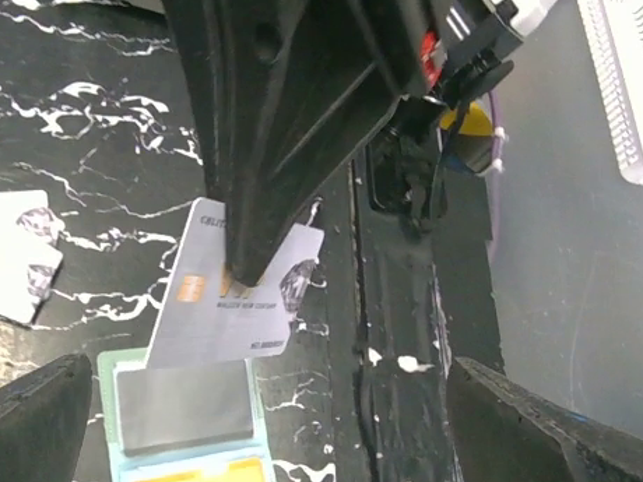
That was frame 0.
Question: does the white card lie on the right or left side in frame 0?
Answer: left

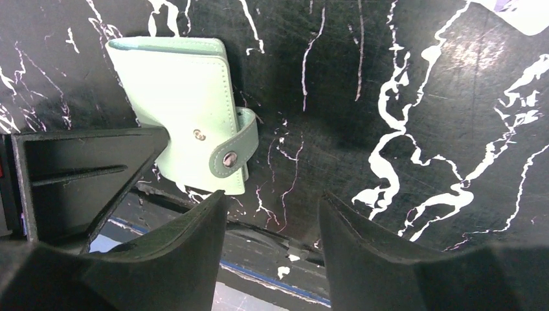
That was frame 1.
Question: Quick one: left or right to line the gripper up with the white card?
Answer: right

